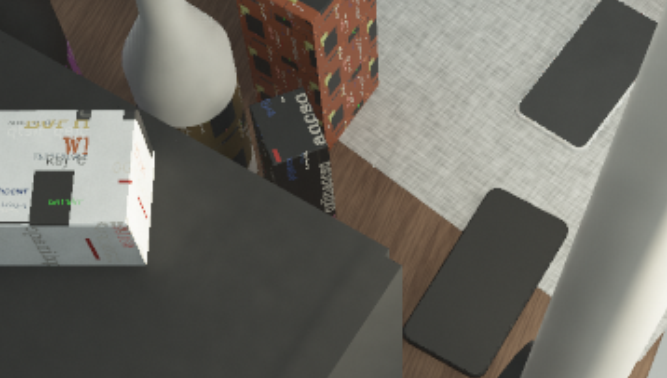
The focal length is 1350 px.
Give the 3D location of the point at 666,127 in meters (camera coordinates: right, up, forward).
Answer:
(0.132, 0.024, 0.534)

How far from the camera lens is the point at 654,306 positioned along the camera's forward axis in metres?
0.653

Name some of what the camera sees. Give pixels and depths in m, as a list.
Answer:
- phone [485, 283]: 1.047 m
- box [312, 17]: 0.938 m

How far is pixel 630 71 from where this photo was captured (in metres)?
1.124

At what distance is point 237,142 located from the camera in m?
1.019

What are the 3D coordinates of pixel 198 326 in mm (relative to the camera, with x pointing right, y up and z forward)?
(-50, -51, 498)

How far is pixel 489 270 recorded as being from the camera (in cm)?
105.2

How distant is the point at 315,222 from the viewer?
514mm

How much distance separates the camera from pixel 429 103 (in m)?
1.129

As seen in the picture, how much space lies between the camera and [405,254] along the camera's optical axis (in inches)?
42.18

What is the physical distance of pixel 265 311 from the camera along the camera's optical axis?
500 millimetres
